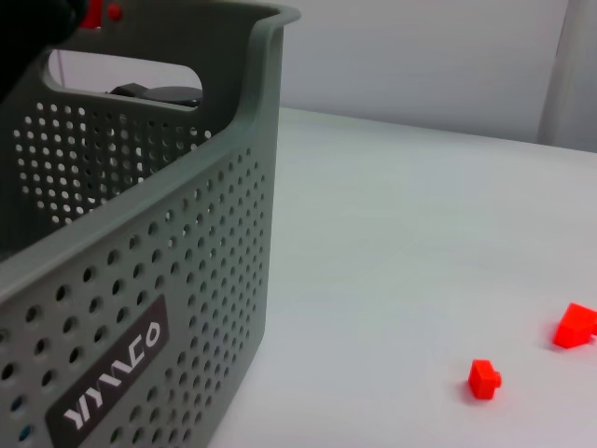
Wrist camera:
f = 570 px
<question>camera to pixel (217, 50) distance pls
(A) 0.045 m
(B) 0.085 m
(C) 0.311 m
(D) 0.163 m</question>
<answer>C</answer>
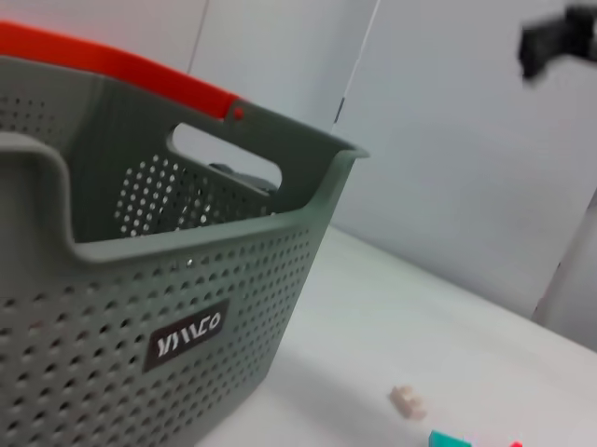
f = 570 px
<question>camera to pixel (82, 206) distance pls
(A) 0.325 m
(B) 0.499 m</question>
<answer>B</answer>
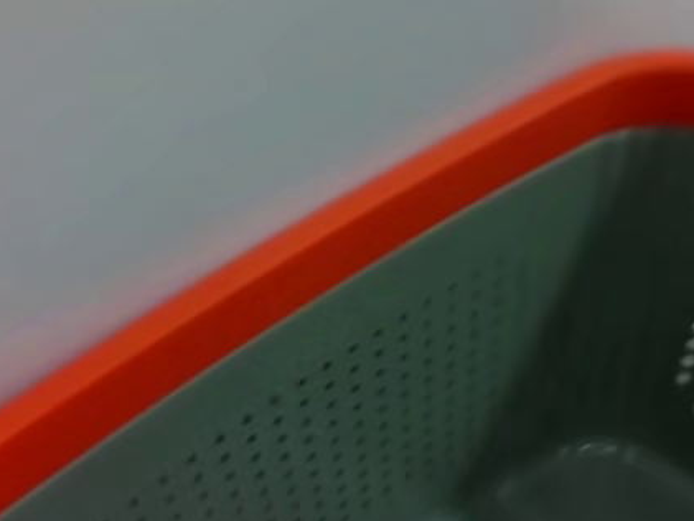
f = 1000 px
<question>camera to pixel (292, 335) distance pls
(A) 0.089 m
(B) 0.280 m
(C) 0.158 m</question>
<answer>B</answer>
